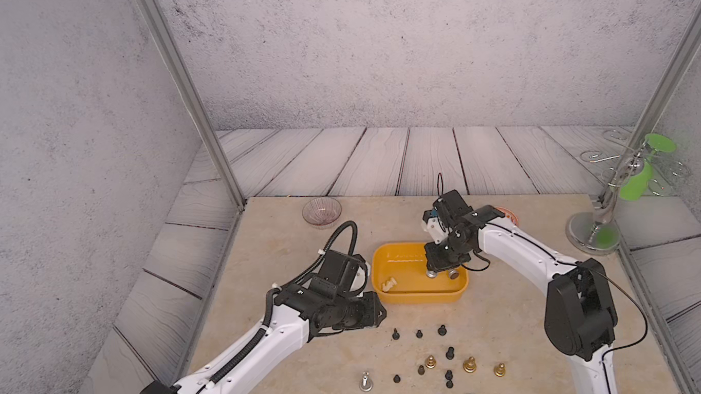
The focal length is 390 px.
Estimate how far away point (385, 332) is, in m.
0.942
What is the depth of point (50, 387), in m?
0.601
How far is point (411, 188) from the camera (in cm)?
124.1
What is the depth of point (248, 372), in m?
0.476
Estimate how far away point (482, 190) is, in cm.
125.9
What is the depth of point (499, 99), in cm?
102.1
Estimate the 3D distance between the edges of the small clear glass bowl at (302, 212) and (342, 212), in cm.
11.8
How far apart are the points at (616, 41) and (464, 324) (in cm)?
75.9
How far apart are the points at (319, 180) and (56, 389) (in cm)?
79.2
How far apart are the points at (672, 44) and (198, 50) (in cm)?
111.0
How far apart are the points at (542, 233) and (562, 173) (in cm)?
22.0
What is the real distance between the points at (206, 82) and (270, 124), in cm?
17.8
